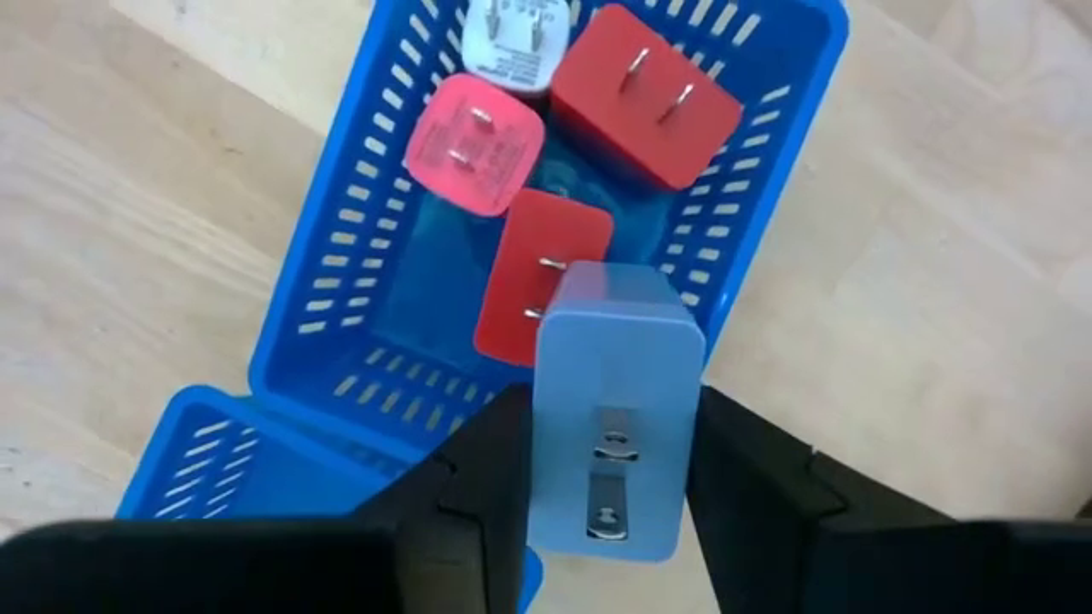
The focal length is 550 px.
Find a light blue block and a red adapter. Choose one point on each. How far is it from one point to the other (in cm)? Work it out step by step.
Light blue block: at (620, 333), depth: about 8.7 cm
Red adapter: at (638, 99), depth: about 13.8 cm
Gap across the image: about 5.8 cm
Depth gap = 13.8 - 8.7 = 5.1 cm
Total distance = sqrt(gap across the image^2 + depth gap^2) = sqrt(5.8^2 + 5.1^2) = 7.7 cm
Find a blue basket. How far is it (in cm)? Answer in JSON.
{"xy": [369, 367], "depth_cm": 17.8}
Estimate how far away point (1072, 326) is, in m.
0.20
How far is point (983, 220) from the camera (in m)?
0.20
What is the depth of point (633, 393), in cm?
8.9
